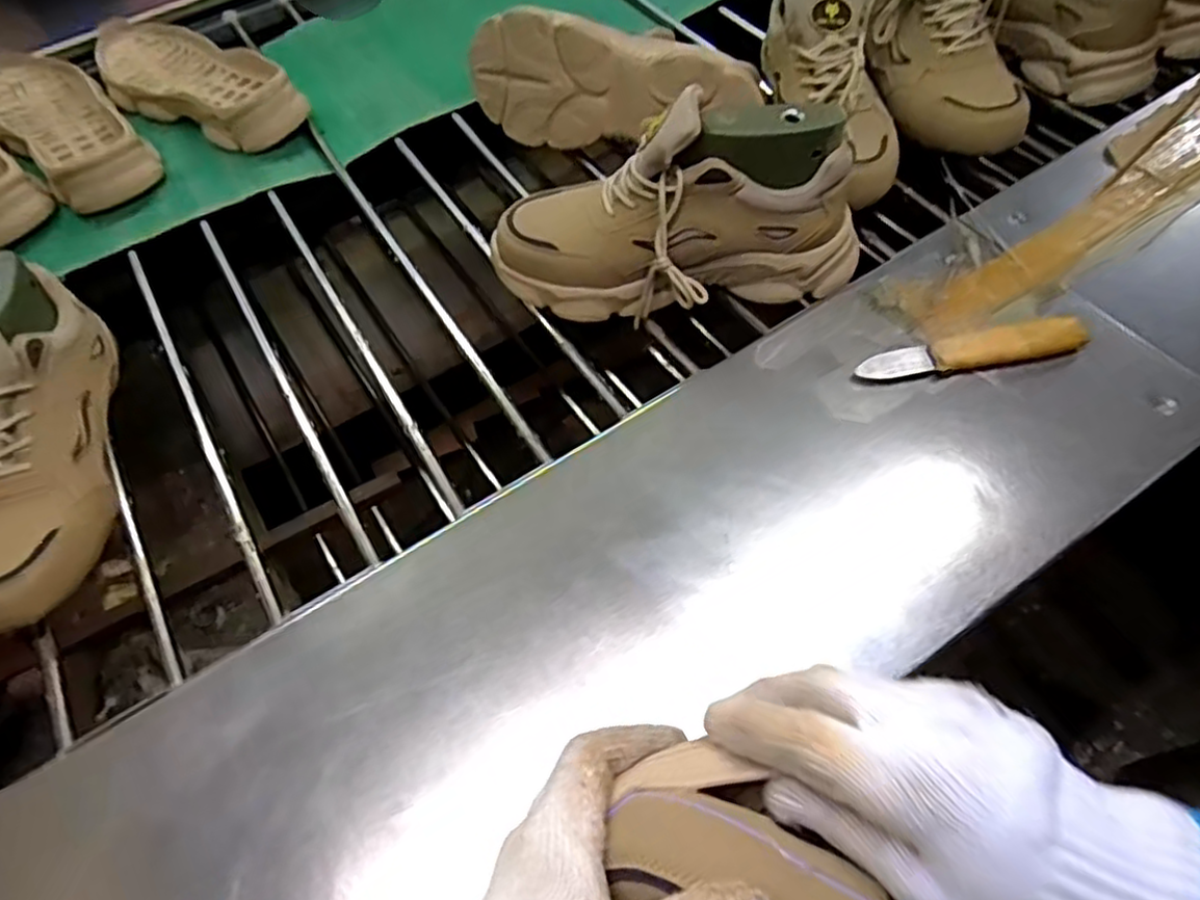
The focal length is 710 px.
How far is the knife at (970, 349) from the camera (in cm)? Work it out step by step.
Edges: (853, 372), (1087, 330)
True size across the view: about 16.6 cm
Size in the image = sqrt((1087 - 853)^2 + (372 - 330)^2) = 238 px
Depth = focal length * true size / size in the image = 710 * 16.6 / 238 = 49.5 cm
